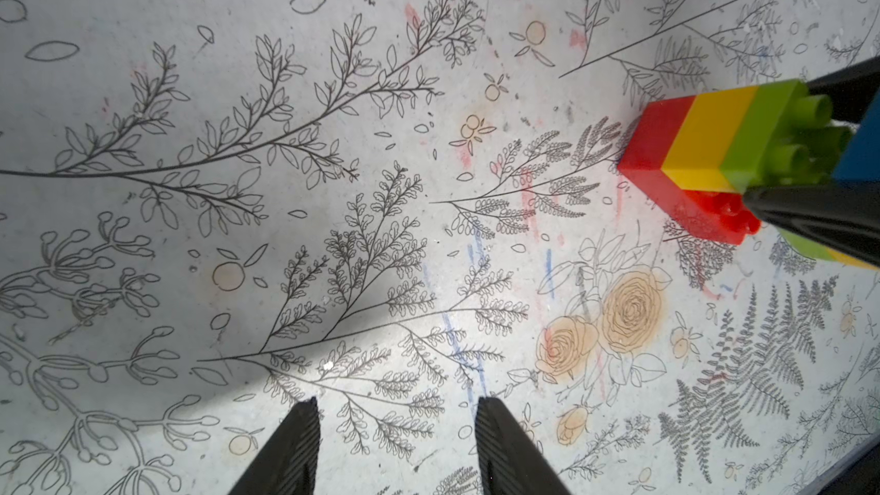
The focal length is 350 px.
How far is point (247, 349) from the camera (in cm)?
11.4
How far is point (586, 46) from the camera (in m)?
0.139
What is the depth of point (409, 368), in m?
0.133
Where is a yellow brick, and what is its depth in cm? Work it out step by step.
Location: (718, 109)
Edge pixels: (697, 190), (717, 92)
Apparent size = √((717 − 697)² + (190 − 92)²) = 100 px
True size ≈ 3.4 cm
Distance = focal length × true size / apparent size = 350 × 3.4 / 100 = 11.9 cm
